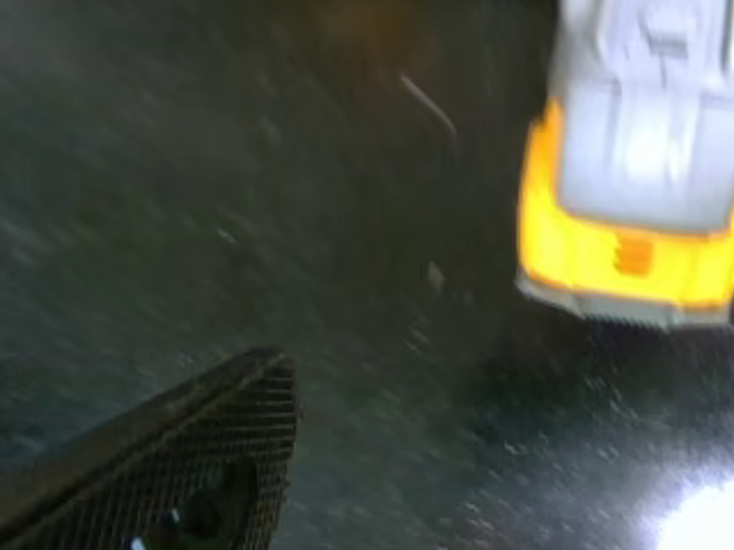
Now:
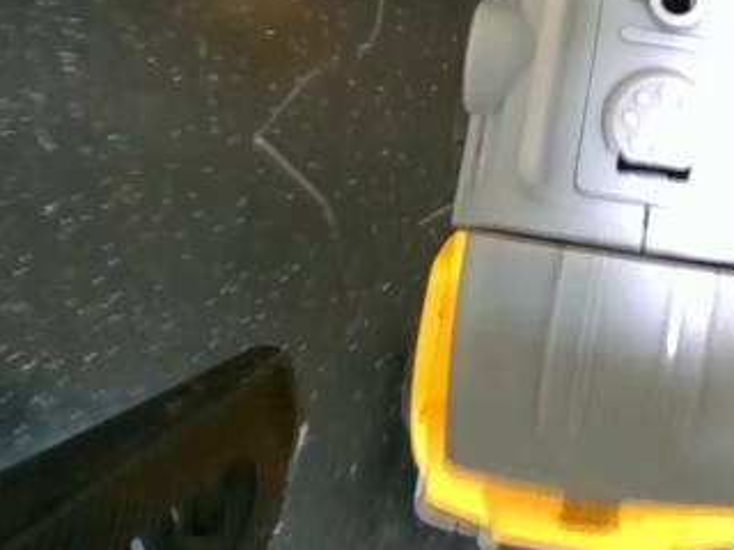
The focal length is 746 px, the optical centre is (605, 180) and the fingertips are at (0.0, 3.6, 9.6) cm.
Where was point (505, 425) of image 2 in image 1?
[587, 186]
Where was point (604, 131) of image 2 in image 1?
[641, 26]
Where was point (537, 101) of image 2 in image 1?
[604, 13]
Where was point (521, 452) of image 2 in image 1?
[597, 199]
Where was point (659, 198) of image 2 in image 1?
[671, 62]
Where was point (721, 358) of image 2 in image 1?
[703, 143]
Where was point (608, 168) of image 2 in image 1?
[644, 47]
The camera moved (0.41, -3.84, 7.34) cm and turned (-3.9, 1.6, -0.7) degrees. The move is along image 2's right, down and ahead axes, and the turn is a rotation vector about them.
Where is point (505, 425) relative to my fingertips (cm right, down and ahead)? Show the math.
Same point in image 1: (587, 186)
Lens distortion: small
With the camera's turn undone = (587, 186) rotated by (3.9, -1.6, 0.7) degrees = (566, 135)
Parallax in y = 135 - 425 = -290 px
Pixels from centre = 135 - 180 = -45 px
Depth = (focal length * move down - pixels from centre * move ahead) / parallax = (746 * (-3.84) - (-45) * 7.34) / (-290) = (-2864.64 - (-330.3)) / (-290) = -2534.34 / (-290) = 8.7 cm
Right of the camera = (x - centre x) * depth / focal length = (505 - 605) * 8.7 / 746 = -1.2 cm
Down from the camera = (y - centre y) * depth / focal length = (425 - 180) * 8.7 / 746 = 2.9 cm
From the fingertips = (right, down, depth) - fingertips = (-1.2, 2.9, 8.7) - (0.0, 3.6, 9.6) = (-1.2, -0.7, -0.9) cm
Between the fingers? maybe
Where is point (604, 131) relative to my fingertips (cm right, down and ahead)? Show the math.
Same point in image 1: (641, 26)
Lens distortion: small
With the camera's turn undone = (641, 26) rotated by (3.9, -1.6, 0.7) degrees = (623, -27)
Parallax in y = -27 - 131 = -158 px
Pixels from centre = -27 - 180 = -207 px
Depth = (focal length * move down - pixels from centre * move ahead) / parallax = (746 * (-3.84) - (-207) * 7.34) / (-158) = (-2864.64 - (-1519.38)) / (-158) = -1345.26 / (-158) = 8.5 cm
Right of the camera = (x - centre x) * depth / focal length = (604 - 605) * 8.5 / 746 = 0.0 cm
Down from the camera = (y - centre y) * depth / focal length = (131 - 180) * 8.5 / 746 = -0.6 cm
From the fingertips = (right, down, depth) - fingertips = (0.0, -0.6, 8.5) - (0.0, 3.6, 9.6) = (0.0, -4.2, -1.1) cm
Between the fingers? no
